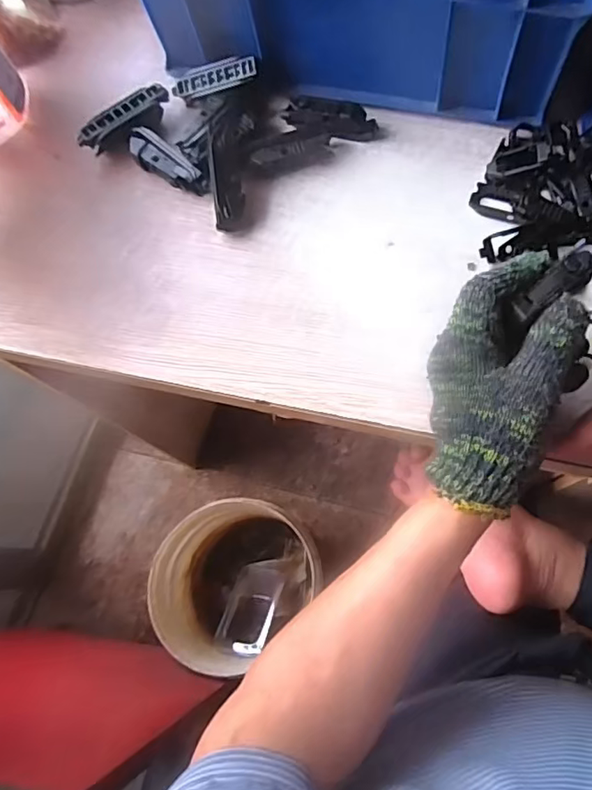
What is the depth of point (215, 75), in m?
0.433
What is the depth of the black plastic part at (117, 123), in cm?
43.7
